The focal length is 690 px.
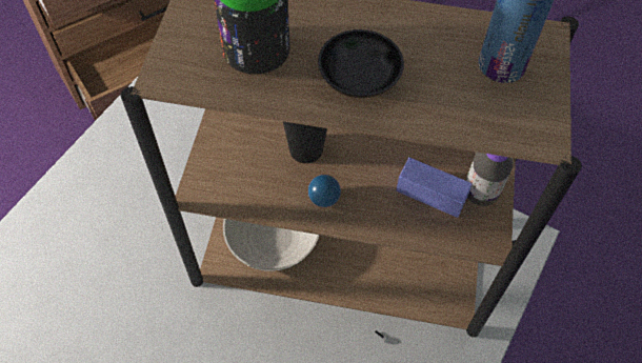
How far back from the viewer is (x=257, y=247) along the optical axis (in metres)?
1.221

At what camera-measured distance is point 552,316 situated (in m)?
1.875

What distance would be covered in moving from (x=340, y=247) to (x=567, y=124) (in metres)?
0.569

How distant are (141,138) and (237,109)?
0.137m

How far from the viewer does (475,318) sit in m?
1.096

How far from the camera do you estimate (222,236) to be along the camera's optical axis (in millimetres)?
1236

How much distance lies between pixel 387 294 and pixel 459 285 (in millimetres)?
124

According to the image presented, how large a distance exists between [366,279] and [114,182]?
0.502m

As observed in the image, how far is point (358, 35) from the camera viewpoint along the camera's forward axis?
2.533ft

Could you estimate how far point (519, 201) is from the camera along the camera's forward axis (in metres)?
2.054

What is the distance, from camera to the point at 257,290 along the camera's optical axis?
118.4 cm

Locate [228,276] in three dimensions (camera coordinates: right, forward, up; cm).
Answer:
(-15.8, 119.7, -16.2)

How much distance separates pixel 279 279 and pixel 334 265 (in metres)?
0.097

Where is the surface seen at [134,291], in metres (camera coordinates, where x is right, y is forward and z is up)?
(-0.317, 1.187, -0.187)

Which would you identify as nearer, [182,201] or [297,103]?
[297,103]

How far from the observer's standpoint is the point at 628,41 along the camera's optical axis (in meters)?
2.382

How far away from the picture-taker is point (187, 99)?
748mm

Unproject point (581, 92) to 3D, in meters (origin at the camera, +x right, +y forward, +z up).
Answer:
(0.856, 2.266, 0.294)

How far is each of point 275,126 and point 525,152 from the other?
434 mm
